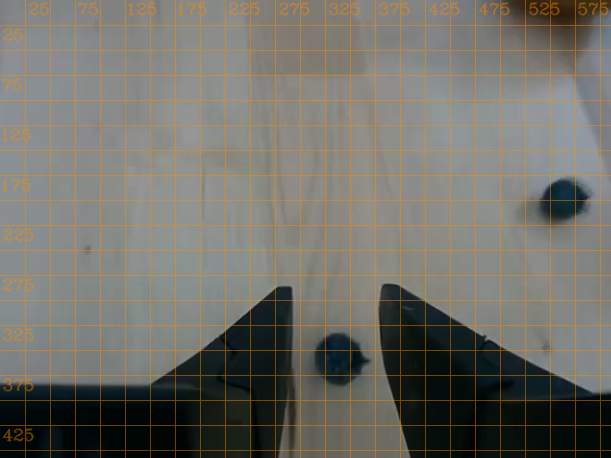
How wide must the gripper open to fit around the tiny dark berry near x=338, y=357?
0.6in
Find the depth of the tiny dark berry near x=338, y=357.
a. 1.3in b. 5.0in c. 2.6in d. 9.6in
b
